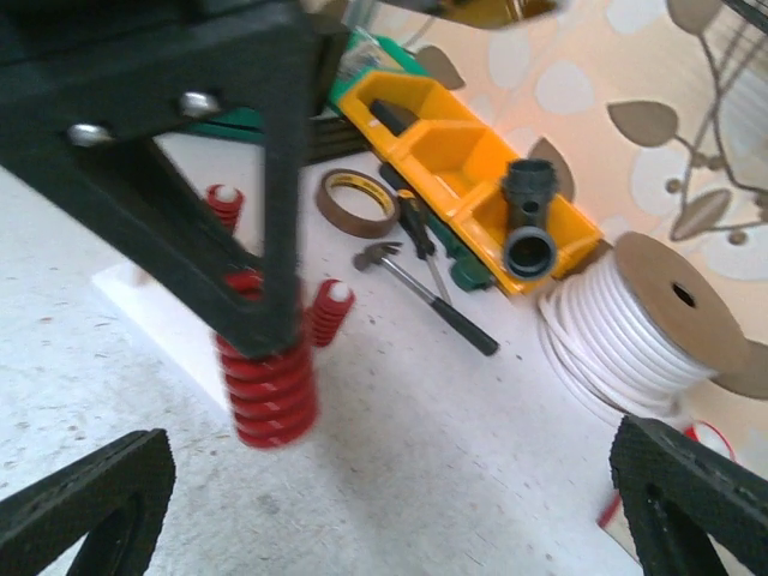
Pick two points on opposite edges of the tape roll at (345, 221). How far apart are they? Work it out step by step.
Real span: about 9.3 cm
Edges: (319, 185), (395, 223)
Apparent span = sqrt((395 - 319)^2 + (223 - 185)^2) = 85 px
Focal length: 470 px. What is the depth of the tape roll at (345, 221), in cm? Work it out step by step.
Depth = focal length * real span / apparent span = 470 * 9.3 / 85 = 51.4 cm
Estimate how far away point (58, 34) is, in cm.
8.3
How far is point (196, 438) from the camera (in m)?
0.296
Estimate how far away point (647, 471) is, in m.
0.082
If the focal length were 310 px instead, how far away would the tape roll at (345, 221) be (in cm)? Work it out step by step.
Depth = focal length * real span / apparent span = 310 * 9.3 / 85 = 33.9 cm
